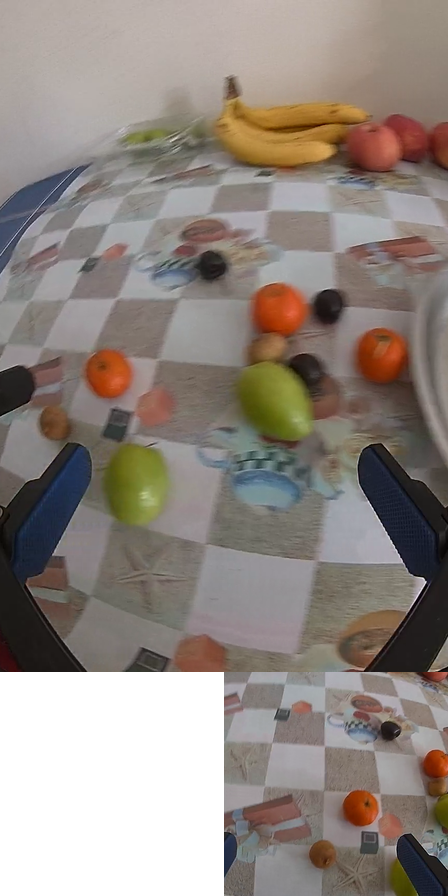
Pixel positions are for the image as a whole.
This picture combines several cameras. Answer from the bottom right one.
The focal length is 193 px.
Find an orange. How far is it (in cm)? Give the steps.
Position in the image: (359, 808)
Opposite edges: (360, 789), (360, 826)
Apparent span = 826 - 789 = 37 px
Physical span ≈ 3.5 cm
Distance = focal length · physical span / apparent span = 193 · 3.5 / 37 = 18.3 cm
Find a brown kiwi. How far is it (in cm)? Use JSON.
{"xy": [322, 853], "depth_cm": 15.9}
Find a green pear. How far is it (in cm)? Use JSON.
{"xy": [401, 881], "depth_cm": 14.4}
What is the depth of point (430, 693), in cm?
32.2
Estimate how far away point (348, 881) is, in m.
0.168
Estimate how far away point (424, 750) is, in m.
0.252
